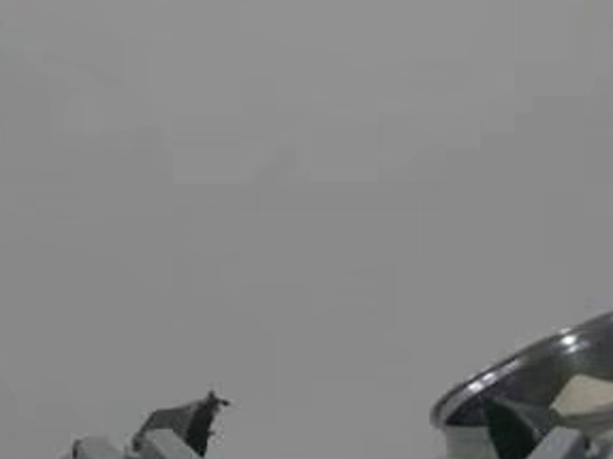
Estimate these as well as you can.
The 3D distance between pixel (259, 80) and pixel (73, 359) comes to 324 mm.
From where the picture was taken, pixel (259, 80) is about 708 mm away.
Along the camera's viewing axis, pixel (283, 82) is 712 mm out.
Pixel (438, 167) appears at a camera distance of 727 mm.
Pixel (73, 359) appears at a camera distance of 650 mm.
